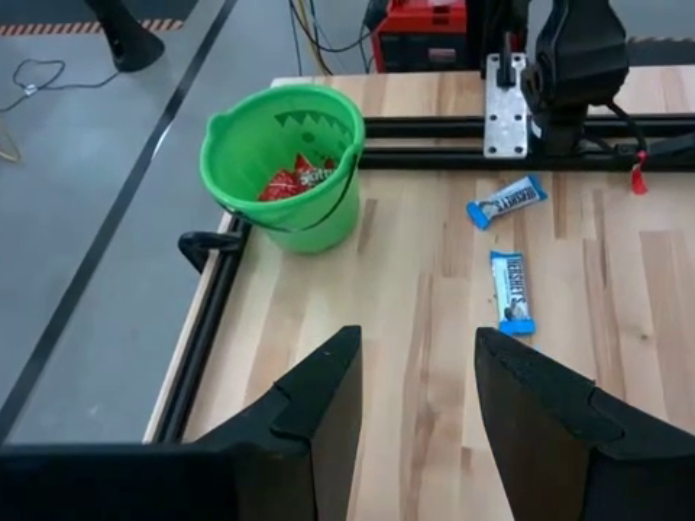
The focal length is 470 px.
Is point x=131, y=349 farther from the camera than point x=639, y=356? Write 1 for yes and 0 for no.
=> 1
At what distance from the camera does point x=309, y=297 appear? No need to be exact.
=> around 525mm
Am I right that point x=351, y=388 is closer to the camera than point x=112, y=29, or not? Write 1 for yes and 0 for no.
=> 1
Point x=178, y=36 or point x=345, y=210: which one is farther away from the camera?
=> point x=178, y=36
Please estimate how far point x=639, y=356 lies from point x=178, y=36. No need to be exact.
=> around 2602mm
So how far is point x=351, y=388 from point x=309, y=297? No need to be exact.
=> around 445mm
